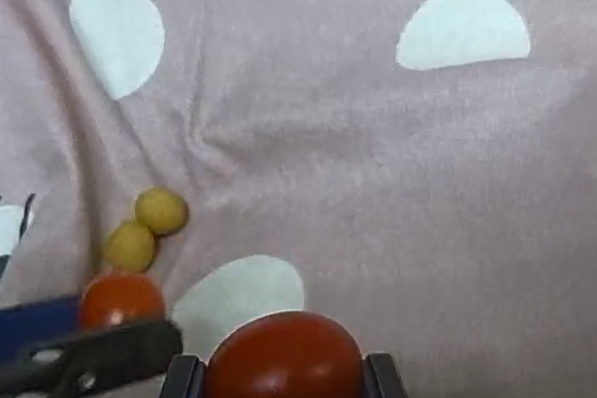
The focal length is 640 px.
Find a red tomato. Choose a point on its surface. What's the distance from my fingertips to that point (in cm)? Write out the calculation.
Where the fingertips would meet: pixel (287, 383), depth ≈ 12.9 cm
Red tomato: pixel (283, 378), depth ≈ 11.2 cm
Forward = object depth − fingertip depth = 11.2 − 12.9 = -1.7 cm
Right of the fingertips ≈ -0.1 cm
Down from the fingertips ≈ -0.6 cm
Distance = √(forward² + right² + down²) = √((-1.7)² + (-0.1)² + (-0.6)²) = 1.8 cm
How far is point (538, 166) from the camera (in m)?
0.232
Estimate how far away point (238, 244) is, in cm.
30.8
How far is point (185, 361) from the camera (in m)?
0.118
